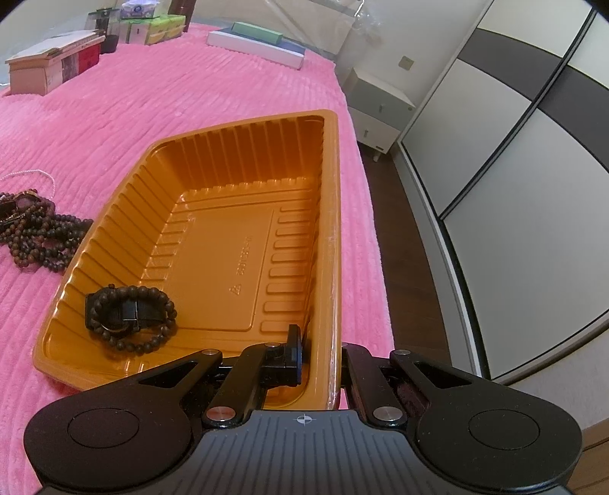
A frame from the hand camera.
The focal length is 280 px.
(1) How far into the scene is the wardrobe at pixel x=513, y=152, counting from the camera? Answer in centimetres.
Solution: 91.0 centimeters
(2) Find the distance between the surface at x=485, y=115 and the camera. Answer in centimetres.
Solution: 106.6 centimeters
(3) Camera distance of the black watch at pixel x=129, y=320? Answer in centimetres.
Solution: 16.5 centimeters
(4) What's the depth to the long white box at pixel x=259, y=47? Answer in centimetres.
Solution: 74.5 centimeters
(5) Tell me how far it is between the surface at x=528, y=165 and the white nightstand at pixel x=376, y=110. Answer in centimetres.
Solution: 92.8 centimeters
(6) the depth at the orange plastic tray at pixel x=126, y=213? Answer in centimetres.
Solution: 21.4 centimeters
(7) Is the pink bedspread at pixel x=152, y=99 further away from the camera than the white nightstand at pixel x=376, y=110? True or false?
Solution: False
